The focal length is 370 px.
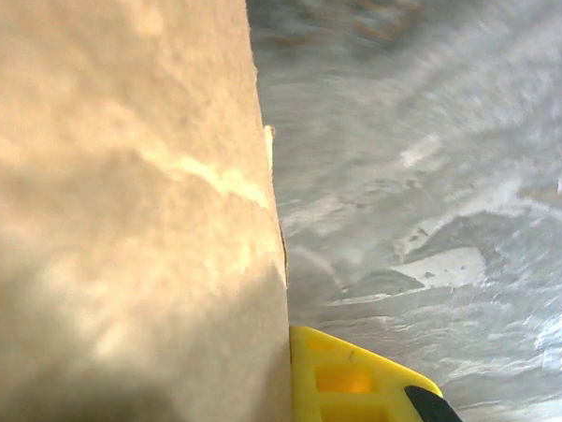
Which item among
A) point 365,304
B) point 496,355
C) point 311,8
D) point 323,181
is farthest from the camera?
point 496,355

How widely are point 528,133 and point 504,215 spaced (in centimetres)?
3.0

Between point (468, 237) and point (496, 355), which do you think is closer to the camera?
point (468, 237)

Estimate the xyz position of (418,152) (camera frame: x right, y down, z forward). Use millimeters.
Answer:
(42, -18, 113)

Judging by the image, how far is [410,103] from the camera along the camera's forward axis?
0.343ft

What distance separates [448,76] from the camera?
101mm

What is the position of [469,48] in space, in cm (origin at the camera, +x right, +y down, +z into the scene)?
(5.1, -4.4, 9.7)

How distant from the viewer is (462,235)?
0.432 ft

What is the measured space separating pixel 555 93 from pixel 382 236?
66 millimetres

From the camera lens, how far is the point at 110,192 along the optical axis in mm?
39

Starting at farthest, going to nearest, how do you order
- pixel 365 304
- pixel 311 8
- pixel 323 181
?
1. pixel 365 304
2. pixel 323 181
3. pixel 311 8

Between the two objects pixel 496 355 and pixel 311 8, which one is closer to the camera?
pixel 311 8

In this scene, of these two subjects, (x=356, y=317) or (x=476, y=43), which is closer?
(x=476, y=43)

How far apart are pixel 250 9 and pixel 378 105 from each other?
0.043 meters

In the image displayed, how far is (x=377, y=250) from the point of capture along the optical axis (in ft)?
0.435

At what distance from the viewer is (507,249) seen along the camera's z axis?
0.137m

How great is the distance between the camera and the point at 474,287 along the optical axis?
14.6 cm

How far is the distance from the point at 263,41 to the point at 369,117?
3.7 cm

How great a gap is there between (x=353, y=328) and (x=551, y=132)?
0.328ft

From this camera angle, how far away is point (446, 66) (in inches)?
3.93

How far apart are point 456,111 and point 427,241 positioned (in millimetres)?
48

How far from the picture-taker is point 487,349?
168 millimetres

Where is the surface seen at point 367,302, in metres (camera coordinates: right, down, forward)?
(0.035, 0.037, 0.147)
